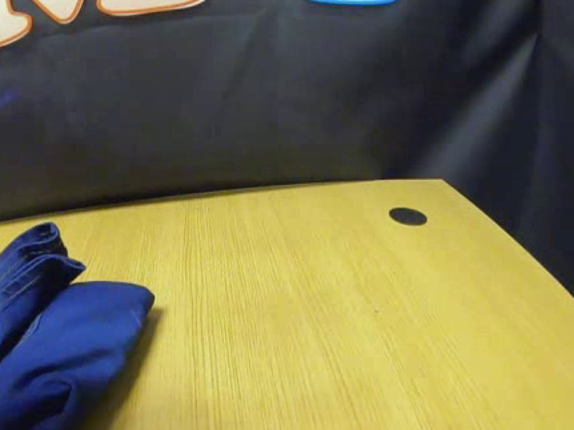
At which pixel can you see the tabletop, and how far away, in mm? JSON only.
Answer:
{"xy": [373, 358], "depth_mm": 354}

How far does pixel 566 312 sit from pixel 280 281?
0.349 metres

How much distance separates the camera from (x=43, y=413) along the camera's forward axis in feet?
0.792

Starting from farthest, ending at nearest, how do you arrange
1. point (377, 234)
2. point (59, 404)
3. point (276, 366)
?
1. point (377, 234)
2. point (276, 366)
3. point (59, 404)

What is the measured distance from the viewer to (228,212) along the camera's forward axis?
2.079 ft

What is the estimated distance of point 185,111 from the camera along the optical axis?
62.9 cm

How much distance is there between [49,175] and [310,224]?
42.6cm

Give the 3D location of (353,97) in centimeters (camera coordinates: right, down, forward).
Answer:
(11.3, -22.1, 67.3)

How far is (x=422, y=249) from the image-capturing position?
1.756 ft

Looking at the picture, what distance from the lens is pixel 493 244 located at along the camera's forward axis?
21.77 inches

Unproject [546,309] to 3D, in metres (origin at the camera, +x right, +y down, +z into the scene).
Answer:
(0.308, 0.100, 0.421)

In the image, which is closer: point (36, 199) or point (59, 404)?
point (59, 404)

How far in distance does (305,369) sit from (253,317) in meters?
0.090

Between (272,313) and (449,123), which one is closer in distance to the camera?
(272,313)

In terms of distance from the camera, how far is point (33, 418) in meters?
0.236

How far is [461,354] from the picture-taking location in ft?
1.171

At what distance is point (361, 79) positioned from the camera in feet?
2.165

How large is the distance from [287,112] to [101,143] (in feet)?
0.960

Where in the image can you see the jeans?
(61, 349)
